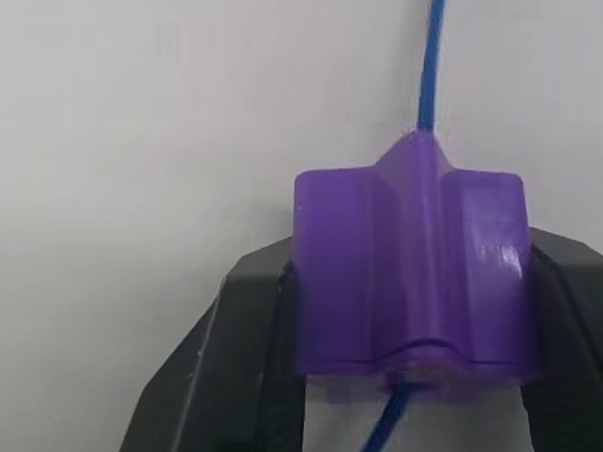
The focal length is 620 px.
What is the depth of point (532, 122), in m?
0.108
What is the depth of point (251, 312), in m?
0.072
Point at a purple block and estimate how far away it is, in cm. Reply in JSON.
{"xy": [410, 251], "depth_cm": 7.5}
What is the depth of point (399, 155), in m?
0.084
